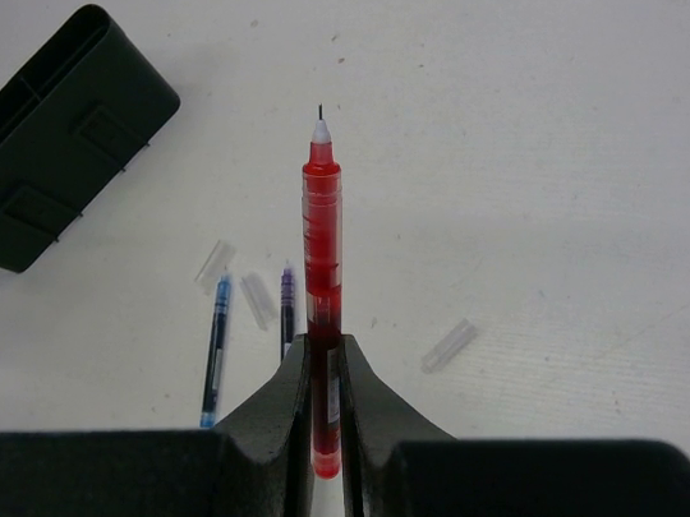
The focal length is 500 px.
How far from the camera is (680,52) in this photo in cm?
35.5

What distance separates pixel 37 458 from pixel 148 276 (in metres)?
0.42

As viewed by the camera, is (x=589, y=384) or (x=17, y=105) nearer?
(x=589, y=384)

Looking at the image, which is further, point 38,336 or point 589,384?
point 38,336

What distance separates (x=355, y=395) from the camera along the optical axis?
0.10 metres

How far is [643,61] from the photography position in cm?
36.1

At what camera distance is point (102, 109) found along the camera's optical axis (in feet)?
1.37

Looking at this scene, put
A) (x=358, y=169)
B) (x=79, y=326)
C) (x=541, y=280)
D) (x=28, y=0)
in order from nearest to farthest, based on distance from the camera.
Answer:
(x=541, y=280) → (x=358, y=169) → (x=79, y=326) → (x=28, y=0)

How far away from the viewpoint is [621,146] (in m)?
0.34

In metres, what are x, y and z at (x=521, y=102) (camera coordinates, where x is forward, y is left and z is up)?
(0.377, -0.130, 0.115)

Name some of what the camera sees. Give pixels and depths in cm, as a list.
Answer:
- slim red pen (322, 230): 12.1 cm

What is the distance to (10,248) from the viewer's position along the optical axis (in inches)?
17.29

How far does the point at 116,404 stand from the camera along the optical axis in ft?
1.28

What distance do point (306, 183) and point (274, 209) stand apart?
29.5 cm

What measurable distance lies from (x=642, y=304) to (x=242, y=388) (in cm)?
27.2

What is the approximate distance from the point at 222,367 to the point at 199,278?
77 mm

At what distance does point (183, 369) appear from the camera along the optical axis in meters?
0.38

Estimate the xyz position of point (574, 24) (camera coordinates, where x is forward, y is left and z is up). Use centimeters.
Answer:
(38.6, -17.3, 17.6)
